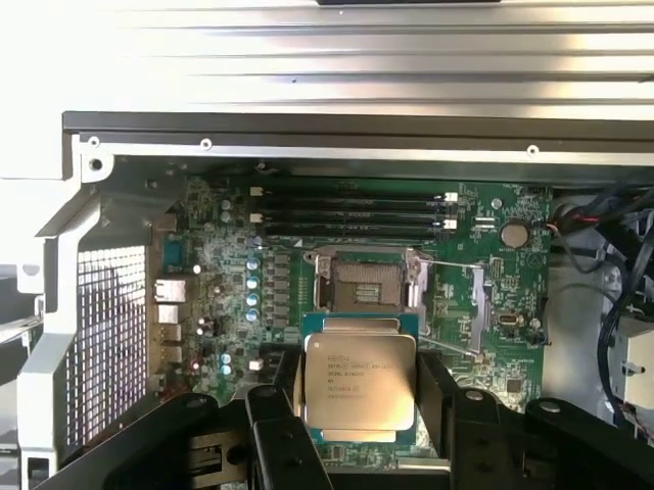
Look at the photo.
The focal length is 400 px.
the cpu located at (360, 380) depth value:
13.9cm
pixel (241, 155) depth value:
17.3cm
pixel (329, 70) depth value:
17.1cm
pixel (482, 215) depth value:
31.8cm
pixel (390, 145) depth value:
17.0cm
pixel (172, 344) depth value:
32.2cm
